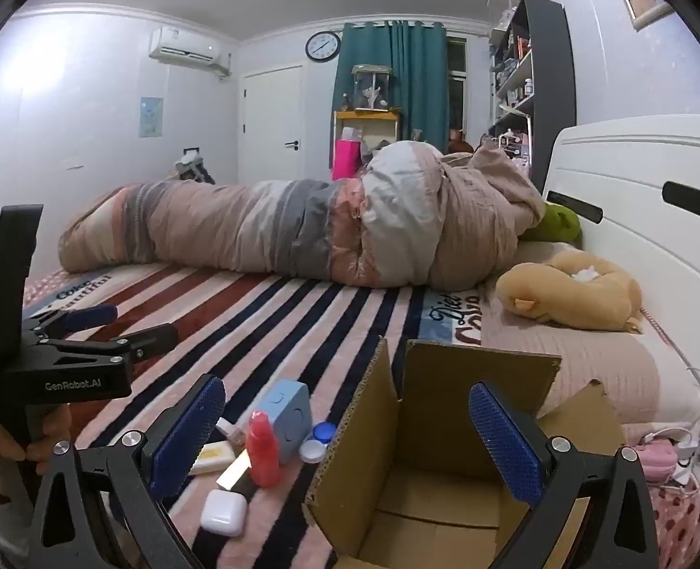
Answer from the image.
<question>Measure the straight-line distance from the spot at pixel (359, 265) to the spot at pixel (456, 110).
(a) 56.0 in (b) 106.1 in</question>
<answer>(b) 106.1 in</answer>
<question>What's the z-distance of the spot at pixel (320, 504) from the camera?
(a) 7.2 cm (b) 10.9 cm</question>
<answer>(b) 10.9 cm</answer>
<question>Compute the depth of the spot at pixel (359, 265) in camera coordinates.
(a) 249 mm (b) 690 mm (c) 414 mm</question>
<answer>(b) 690 mm</answer>
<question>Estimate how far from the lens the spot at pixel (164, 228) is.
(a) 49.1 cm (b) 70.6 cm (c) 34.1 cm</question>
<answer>(b) 70.6 cm</answer>
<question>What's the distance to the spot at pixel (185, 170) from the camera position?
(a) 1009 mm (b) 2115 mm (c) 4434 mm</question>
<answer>(b) 2115 mm</answer>
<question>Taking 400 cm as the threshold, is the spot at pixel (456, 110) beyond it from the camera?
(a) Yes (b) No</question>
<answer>(b) No</answer>
